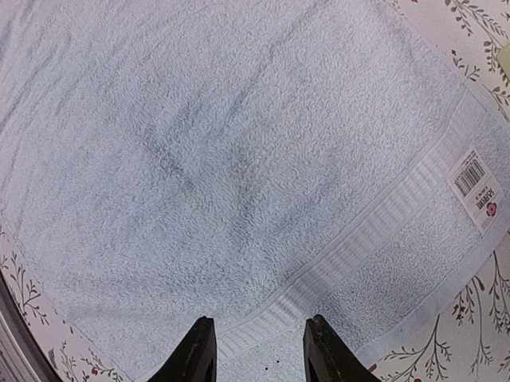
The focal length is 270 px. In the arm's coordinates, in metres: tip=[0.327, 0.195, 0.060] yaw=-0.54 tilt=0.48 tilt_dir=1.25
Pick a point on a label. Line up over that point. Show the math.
Label: pixel (476, 189)
Going straight down, the gripper lands at: (269, 284)
Gap right in the image ≈ 0.133 m
Gap up in the image ≈ 0.051 m
Image right, in the arm's axes = (cos(yaw), sin(yaw)) = (cos(-0.54), sin(-0.54)) = (0.858, -0.514)
Image up, in the arm's axes = (-sin(yaw), cos(yaw)) = (0.514, 0.858)
Move = gap right × image right + gap up × image up = 0.133 × (0.858, -0.514) + 0.051 × (0.514, 0.858) = (0.140, -0.025) m
New position = tip + move = (0.327, 0.195) + (0.140, -0.025) = (0.467, 0.170) m
Length of the move = √(0.140² + (-0.025)²) = 0.142 m
Lined up before the move (within 0.02 m)? 0.142 ≥ 0.02, so no
